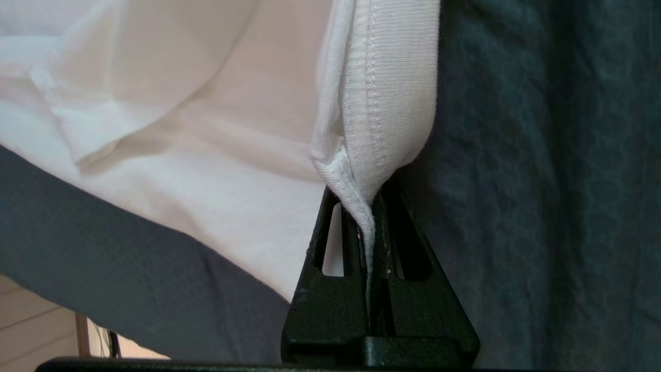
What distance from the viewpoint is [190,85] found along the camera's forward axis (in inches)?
6.42

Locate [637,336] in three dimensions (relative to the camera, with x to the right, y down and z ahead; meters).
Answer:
(0.095, 0.046, 0.103)

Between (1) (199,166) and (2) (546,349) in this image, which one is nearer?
(2) (546,349)

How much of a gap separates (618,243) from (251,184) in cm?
13.8

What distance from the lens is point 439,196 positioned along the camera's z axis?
0.130 m

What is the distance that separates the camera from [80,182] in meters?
0.194

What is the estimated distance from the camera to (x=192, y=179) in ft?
0.548

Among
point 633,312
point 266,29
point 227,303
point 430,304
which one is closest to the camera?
point 430,304

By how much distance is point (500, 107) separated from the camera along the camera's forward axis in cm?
11.4

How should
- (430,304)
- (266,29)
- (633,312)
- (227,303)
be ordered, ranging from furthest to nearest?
(227,303) > (266,29) > (633,312) > (430,304)

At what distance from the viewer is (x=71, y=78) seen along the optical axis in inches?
7.29

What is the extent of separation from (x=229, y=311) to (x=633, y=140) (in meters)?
0.196

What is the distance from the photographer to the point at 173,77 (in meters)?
0.164

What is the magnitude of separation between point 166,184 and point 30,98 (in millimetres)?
132

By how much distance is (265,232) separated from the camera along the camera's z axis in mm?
152

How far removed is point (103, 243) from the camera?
24.0 centimetres

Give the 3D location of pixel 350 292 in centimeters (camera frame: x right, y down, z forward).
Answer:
(0.4, 2.5, 7.9)

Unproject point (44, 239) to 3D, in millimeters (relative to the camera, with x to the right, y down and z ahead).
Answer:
(-243, 44, 279)

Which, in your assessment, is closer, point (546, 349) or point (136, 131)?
point (546, 349)

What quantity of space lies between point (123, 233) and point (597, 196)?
257 mm

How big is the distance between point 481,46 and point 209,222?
5.33 inches

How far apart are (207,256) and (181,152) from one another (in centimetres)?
6.2
